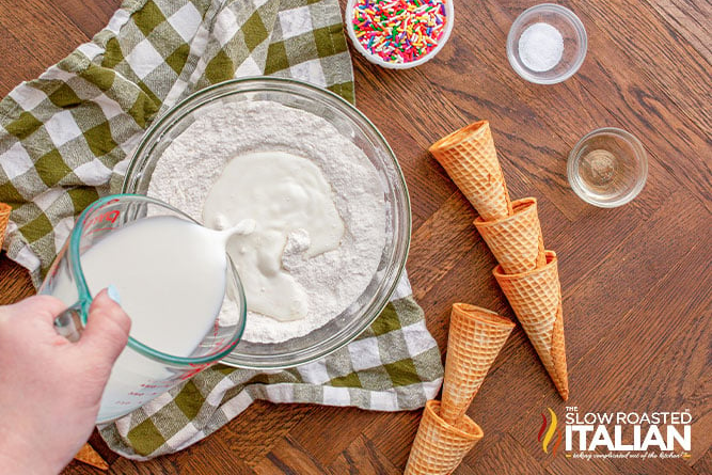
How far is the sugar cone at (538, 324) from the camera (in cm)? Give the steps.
Edges: (495, 266), (566, 400)
Physical size ≈ 12.5 cm
Apparent size = √((566 - 495)² + (400 - 266)²) = 152 px
Focal length ≈ 920 px
Distance from the camera = focal length · physical size / apparent size = 920 · 12.5 / 152 = 75.7 cm
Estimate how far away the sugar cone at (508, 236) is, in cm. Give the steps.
Edges: (511, 202), (540, 264)
Physical size ≈ 5.6 cm
Apparent size = √((540 - 511)² + (264 - 202)²) = 68 px
Distance from the camera = focal length · physical size / apparent size = 920 · 5.6 / 68 = 75.8 cm
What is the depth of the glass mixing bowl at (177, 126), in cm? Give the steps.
Edges: (208, 87), (353, 341)
Physical size ≈ 23.9 cm
Apparent size = √((353 - 208)² + (341 - 87)²) = 292 px
Distance from the camera = focal length · physical size / apparent size = 920 · 23.9 / 292 = 75.3 cm
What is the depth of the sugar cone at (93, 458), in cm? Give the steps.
Edges: (82, 447), (105, 471)
Physical size ≈ 2.8 cm
Apparent size = √((105 - 82)² + (471 - 447)²) = 33 px
Distance from the camera = focal length · physical size / apparent size = 920 · 2.8 / 33 = 78.1 cm
